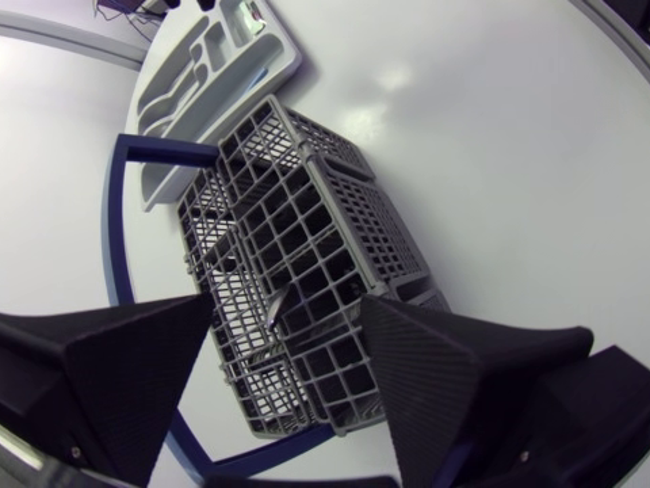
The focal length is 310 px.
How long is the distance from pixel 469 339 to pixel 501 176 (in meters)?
0.22

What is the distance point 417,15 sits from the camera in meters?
0.25

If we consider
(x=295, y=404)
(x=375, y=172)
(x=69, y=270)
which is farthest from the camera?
(x=69, y=270)

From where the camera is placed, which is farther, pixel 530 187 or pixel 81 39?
pixel 81 39

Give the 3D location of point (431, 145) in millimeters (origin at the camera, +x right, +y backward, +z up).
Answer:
(95, -250, 85)

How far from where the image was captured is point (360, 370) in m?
0.17

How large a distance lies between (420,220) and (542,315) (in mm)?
135

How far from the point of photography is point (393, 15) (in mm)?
262

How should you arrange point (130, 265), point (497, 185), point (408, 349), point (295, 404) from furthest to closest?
1. point (130, 265)
2. point (497, 185)
3. point (295, 404)
4. point (408, 349)

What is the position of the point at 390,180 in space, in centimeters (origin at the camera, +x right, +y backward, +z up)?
(6.1, -27.3, 5.7)

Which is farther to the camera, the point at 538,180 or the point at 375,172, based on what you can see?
the point at 375,172

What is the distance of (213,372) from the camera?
42.3 cm

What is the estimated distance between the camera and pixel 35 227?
0.47 m

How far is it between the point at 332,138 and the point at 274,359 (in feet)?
0.57

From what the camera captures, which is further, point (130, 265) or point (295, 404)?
point (130, 265)

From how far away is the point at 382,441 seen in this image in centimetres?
26.8

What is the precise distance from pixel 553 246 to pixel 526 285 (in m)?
0.04

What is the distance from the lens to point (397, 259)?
0.20m

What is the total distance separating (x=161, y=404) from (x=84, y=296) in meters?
0.66

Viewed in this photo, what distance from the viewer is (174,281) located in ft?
1.60

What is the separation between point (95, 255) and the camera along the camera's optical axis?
57.8cm

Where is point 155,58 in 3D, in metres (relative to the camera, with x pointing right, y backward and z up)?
(-0.452, -0.623, 0.494)

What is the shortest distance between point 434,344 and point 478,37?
292mm
